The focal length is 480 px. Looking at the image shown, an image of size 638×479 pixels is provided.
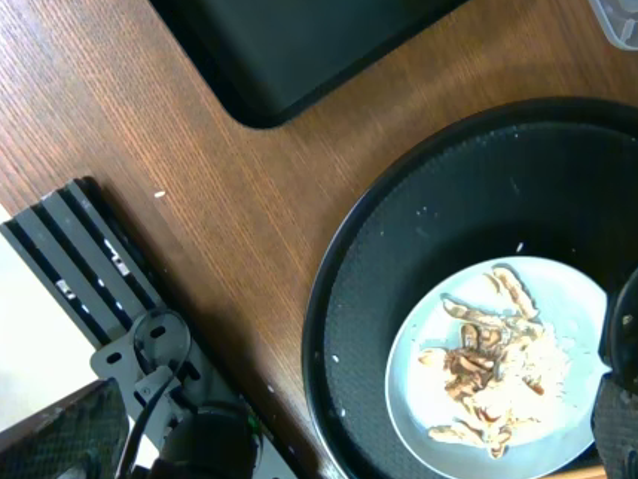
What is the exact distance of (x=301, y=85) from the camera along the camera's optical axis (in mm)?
324

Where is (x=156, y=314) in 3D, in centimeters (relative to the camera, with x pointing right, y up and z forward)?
(-10.6, -5.0, 33.1)

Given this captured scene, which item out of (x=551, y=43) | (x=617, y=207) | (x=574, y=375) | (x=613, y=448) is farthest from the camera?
(x=574, y=375)

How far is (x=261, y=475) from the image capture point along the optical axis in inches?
14.24

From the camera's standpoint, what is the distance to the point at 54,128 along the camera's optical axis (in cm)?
33.2

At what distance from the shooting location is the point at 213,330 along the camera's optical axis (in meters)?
0.36

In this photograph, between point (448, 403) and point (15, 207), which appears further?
point (448, 403)

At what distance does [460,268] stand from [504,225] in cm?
4.5

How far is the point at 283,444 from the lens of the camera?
36.3 cm

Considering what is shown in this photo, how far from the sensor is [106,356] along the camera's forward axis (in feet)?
1.10

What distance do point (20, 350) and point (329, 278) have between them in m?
1.10

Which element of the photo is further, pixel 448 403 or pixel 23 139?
pixel 448 403

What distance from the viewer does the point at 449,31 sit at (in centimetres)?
31.7

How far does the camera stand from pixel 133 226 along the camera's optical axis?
347 mm

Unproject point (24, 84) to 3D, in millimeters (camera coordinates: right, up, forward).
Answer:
(-188, 100, 326)

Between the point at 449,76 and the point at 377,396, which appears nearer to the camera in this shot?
the point at 449,76

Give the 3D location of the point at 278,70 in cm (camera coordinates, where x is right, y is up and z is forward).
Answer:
(-2.6, 11.2, 32.2)

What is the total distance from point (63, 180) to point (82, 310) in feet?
0.29

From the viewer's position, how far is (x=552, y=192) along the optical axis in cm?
33.7

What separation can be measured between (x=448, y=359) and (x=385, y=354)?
47 mm

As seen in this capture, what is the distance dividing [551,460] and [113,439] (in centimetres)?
37.5

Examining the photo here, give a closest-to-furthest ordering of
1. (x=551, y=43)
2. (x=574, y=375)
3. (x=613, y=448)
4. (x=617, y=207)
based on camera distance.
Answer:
(x=613, y=448)
(x=551, y=43)
(x=617, y=207)
(x=574, y=375)

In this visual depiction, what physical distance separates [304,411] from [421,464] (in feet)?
0.35
